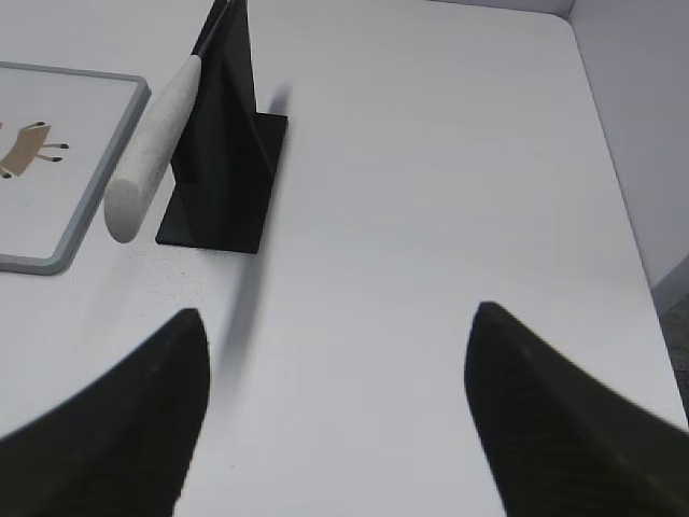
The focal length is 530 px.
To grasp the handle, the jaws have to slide left.
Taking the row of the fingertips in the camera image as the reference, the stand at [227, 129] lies above it.
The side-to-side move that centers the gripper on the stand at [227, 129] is 3.1 inches left.
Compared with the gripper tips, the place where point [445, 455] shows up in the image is lower.
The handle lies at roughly 10.5 inches from the camera.
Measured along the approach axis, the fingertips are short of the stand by 11.5 inches.
